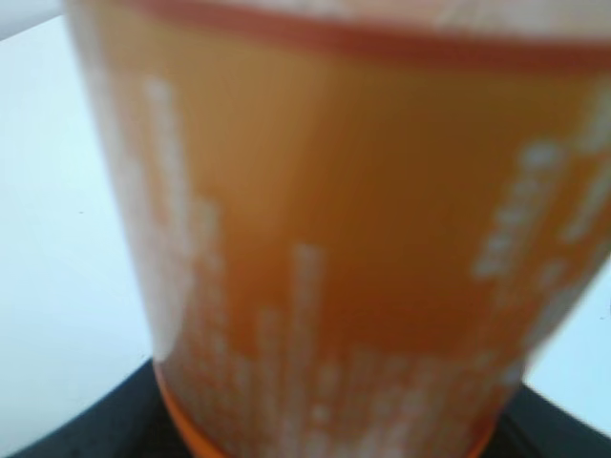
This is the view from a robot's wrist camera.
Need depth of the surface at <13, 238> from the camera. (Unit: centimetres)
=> about 25.3cm
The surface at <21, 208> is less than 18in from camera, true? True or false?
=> true
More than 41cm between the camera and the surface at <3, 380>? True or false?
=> false
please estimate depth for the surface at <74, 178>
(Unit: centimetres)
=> about 28.5cm
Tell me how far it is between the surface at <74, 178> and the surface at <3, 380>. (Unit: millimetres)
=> about 125mm
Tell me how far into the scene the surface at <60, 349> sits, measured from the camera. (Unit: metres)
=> about 0.218m
